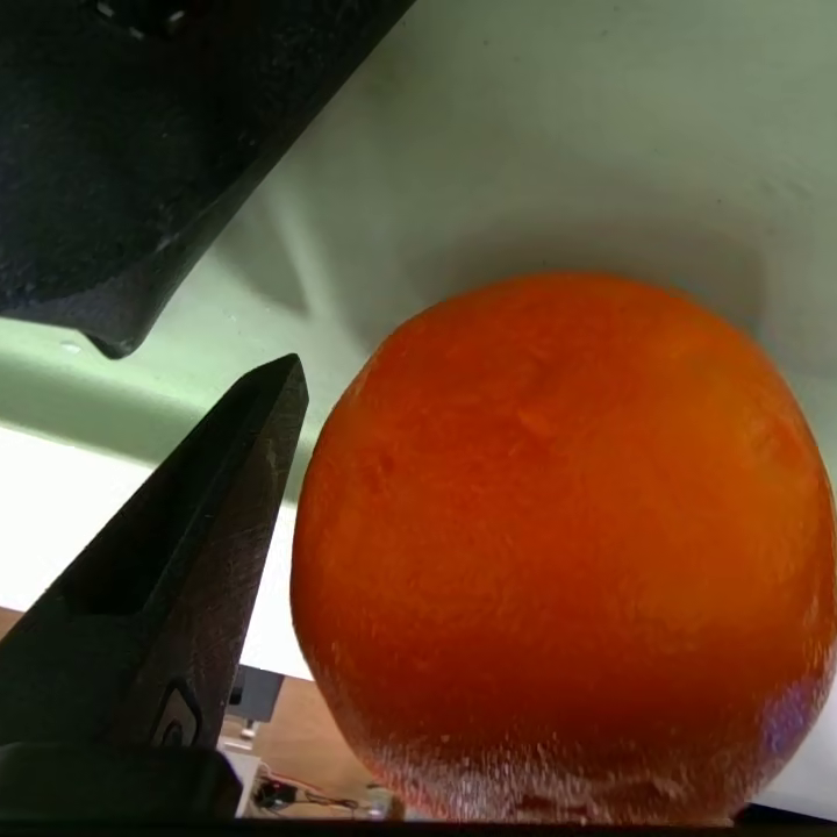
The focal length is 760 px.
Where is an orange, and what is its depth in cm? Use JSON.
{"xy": [570, 582], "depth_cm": 7.5}
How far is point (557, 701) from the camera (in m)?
0.074
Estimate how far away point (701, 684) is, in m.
0.074
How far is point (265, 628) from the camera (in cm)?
23.5
